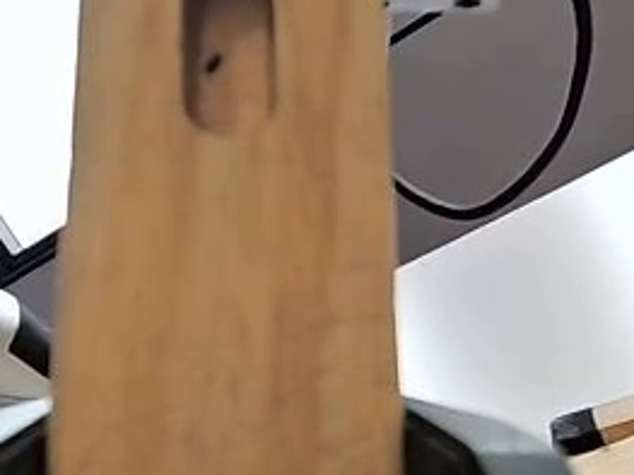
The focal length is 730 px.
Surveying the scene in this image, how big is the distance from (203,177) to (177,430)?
0.032 metres

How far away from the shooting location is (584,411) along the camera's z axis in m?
0.417

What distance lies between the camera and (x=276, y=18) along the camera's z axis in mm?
101

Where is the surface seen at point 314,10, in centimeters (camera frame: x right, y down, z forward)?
(-0.1, -2.8, 10.3)

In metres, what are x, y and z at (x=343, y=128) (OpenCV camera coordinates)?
(0.003, -0.013, 0.098)

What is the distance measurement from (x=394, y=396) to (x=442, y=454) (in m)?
0.011

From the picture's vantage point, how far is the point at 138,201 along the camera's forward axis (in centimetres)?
9.0

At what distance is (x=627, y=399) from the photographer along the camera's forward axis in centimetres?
41.3

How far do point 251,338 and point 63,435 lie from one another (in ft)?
0.080

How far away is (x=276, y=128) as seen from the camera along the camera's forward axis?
0.096 m

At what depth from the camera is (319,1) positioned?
0.103 meters

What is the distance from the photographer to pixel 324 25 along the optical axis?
10.2 cm

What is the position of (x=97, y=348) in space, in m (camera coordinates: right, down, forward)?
(-0.025, 0.012, 0.082)

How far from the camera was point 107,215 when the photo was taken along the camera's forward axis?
89mm

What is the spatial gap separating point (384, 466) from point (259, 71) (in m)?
0.054

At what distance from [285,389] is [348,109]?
37 millimetres

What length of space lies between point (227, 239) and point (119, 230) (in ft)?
0.043

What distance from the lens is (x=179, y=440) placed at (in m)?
0.079
